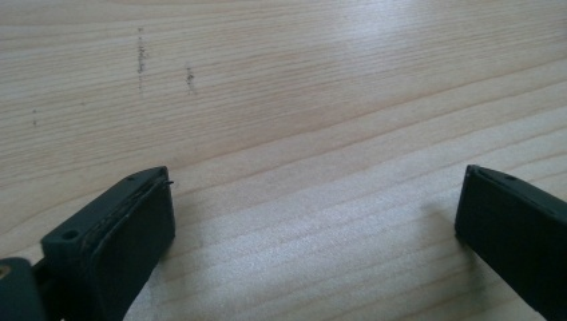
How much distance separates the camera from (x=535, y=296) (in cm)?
6.4

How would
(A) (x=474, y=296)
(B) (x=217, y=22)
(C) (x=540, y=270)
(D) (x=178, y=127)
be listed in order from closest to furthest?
(C) (x=540, y=270), (A) (x=474, y=296), (D) (x=178, y=127), (B) (x=217, y=22)

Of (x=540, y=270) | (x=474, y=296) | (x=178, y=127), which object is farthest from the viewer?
(x=178, y=127)

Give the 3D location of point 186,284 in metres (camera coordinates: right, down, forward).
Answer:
(-0.030, 0.039, 0.090)

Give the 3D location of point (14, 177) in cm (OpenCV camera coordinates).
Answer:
(-10.0, 0.6, 10.7)

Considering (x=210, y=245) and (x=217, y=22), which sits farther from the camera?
(x=217, y=22)

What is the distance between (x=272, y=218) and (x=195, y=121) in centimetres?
5.1

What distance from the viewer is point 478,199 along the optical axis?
0.078m

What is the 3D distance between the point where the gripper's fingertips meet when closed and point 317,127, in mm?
21

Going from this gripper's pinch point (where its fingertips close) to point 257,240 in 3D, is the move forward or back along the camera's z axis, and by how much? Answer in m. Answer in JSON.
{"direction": "back", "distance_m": 0.017}

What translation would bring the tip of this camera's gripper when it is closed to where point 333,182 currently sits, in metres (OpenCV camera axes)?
(0.008, 0.000, -0.009)

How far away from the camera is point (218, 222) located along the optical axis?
0.099 meters

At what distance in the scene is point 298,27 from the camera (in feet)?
0.461

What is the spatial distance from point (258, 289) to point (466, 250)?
68mm

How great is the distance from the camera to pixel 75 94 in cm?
12.5

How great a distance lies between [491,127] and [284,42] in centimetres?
9.5

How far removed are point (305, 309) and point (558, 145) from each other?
11.3 cm

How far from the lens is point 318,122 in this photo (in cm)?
11.6

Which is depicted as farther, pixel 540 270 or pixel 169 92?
pixel 169 92

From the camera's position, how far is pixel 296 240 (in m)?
0.096

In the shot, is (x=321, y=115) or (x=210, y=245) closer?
(x=210, y=245)

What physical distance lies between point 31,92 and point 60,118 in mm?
22

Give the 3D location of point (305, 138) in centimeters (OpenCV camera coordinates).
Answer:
(0.8, -0.9, 11.3)

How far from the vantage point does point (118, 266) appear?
61mm

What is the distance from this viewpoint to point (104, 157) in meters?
0.111

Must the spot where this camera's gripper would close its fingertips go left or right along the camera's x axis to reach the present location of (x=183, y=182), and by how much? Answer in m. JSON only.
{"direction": "left", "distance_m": 0.046}
